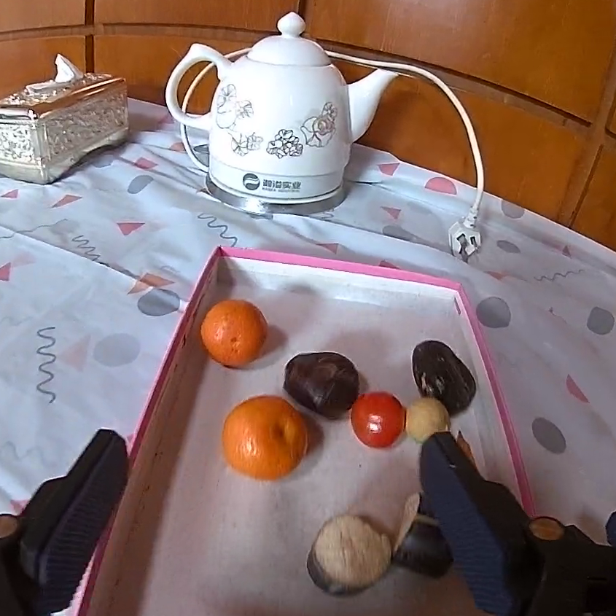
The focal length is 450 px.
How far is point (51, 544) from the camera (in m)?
0.068
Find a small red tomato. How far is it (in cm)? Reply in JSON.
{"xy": [375, 417], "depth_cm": 22.2}
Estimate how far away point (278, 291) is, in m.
0.332
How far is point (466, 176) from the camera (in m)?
0.501
